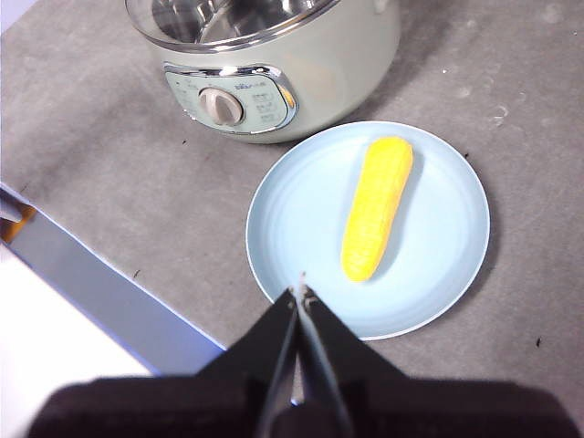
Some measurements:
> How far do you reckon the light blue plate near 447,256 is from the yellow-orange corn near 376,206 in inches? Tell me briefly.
Best guess: 2.7 inches.
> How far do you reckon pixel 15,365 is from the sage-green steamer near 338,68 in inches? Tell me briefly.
Best guess: 16.0 inches.
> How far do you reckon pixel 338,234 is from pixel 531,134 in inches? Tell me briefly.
Best guess: 7.5 inches.
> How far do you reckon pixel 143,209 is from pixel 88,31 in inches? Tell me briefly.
Best guess: 14.4 inches.
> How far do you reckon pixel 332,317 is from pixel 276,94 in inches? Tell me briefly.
Best guess: 10.6 inches.
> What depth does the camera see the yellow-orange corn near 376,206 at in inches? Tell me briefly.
12.8 inches or so.
